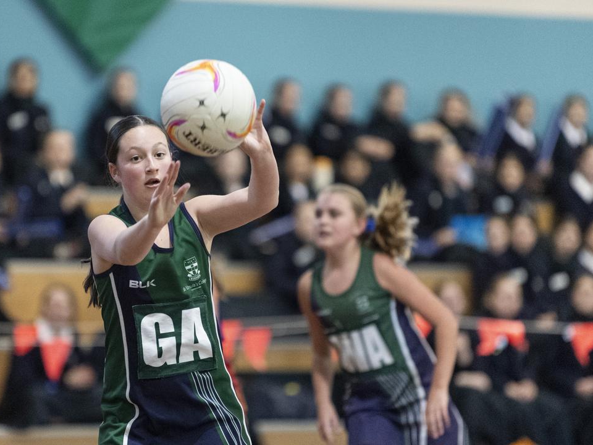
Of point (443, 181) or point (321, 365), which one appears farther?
point (443, 181)

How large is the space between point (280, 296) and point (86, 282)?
10341 millimetres

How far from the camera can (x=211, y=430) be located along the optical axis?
6.85 metres

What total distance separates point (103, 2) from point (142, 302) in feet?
49.8

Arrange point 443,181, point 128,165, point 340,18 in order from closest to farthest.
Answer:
point 128,165 < point 443,181 < point 340,18

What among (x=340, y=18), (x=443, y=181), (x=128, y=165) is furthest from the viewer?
(x=340, y=18)

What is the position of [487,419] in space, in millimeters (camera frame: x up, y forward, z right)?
(-1448, 15176, 1402)

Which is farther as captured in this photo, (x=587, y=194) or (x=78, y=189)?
(x=587, y=194)

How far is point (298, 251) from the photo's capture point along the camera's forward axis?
698 inches

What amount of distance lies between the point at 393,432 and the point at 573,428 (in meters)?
6.98

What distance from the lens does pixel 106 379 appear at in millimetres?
7069

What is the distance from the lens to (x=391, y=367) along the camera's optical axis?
969 cm

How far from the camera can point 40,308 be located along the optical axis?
15968 mm

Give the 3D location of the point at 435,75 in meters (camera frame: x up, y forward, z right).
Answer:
(1.75, 24.50, 1.65)

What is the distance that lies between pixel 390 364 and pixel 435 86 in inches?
590

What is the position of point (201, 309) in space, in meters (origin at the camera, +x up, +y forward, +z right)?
(-0.29, 6.90, -0.32)

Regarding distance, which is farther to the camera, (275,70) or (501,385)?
(275,70)

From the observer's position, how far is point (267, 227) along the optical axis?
62.2 ft

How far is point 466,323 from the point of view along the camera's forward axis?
16637 millimetres

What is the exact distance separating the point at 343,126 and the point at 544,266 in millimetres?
3496

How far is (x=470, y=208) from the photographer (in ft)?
67.8

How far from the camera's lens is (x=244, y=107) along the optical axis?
21.6ft

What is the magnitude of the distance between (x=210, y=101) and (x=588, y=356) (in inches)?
440
